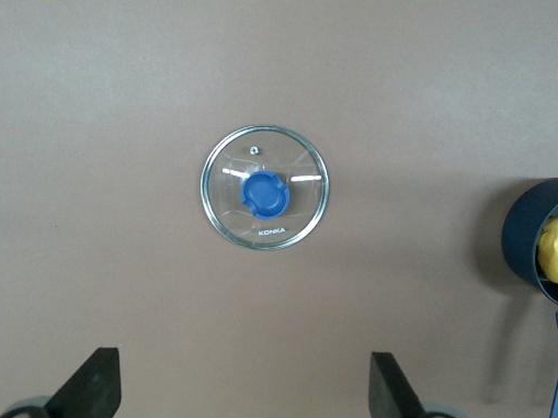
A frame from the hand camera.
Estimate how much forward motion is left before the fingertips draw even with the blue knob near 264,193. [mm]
In the gripper's forward direction, the gap from the tips to the blue knob near 264,193 measures 356 mm.
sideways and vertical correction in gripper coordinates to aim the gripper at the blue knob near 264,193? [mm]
The in-plane displacement from the gripper axis to the blue knob near 264,193 amounts to 1 mm to the right and 57 mm up.
